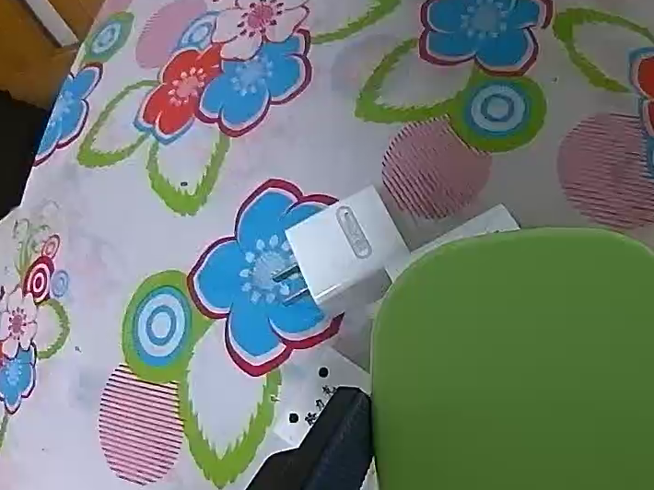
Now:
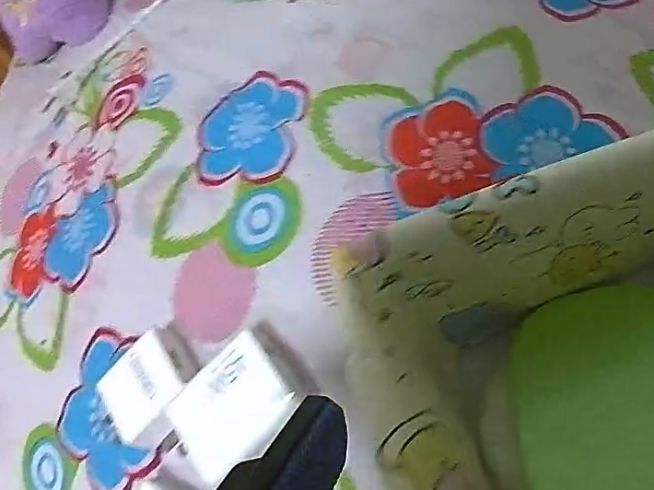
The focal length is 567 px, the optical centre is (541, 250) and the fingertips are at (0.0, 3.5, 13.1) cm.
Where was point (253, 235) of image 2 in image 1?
[489, 122]
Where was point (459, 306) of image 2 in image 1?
out of view
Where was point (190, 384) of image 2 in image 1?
[424, 250]
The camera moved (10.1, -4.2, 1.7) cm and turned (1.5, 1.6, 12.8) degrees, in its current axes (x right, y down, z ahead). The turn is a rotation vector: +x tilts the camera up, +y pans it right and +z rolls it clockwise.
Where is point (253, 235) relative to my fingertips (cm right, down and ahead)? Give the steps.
Match in image 1: (489, 122)
Lens distortion: too large to triangulate
Depth by eye ≈ 26.5 cm
Right of the camera ≈ -14.8 cm
Down from the camera ≈ -0.8 cm
Offset = (right, down, depth) - fingertips = (-14.8, -0.8, 26.5) - (0.0, 3.5, 13.1) = (-14.8, -4.3, 13.4) cm
Between the fingers? no
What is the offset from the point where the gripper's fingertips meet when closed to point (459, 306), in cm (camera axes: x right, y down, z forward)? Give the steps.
Match in image 1: out of view, so can't triangulate
Depth by eye ≈ 19.1 cm
Right of the camera = (x - centre x) · depth / focal length = (459 - 541) · 19.1 / 567 = -2.8 cm
Down from the camera = (y - centre y) · depth / focal length = (306 - 250) · 19.1 / 567 = 1.9 cm
Offset = (right, down, depth) - fingertips = (-2.8, 1.9, 19.1) - (0.0, 3.5, 13.1) = (-2.8, -1.6, 6.0) cm
Between the fingers? no
